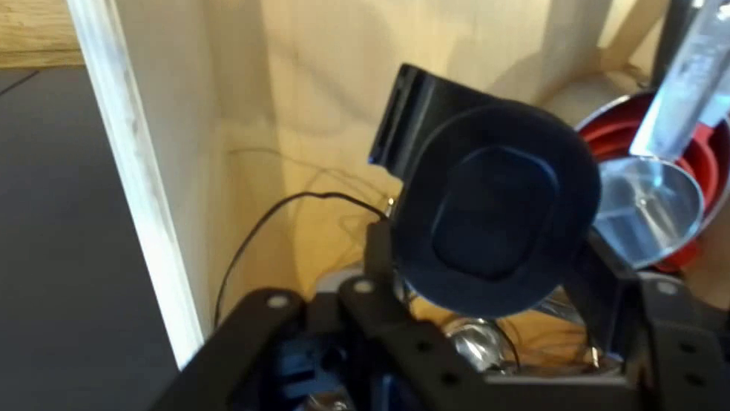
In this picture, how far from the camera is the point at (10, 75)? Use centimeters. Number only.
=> 99.6
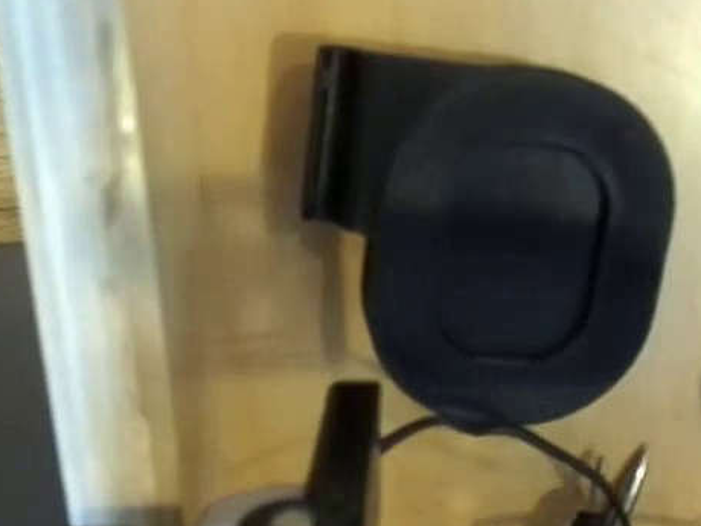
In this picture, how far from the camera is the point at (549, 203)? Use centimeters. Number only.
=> 19.6
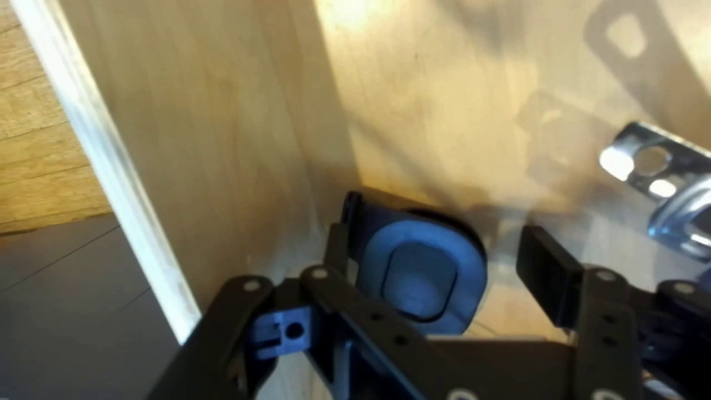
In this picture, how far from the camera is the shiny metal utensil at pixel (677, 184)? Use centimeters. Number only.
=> 14.3
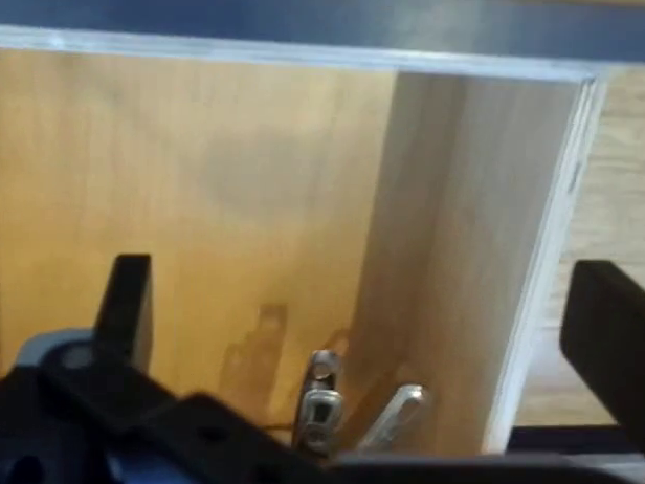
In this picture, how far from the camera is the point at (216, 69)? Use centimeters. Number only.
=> 34.4
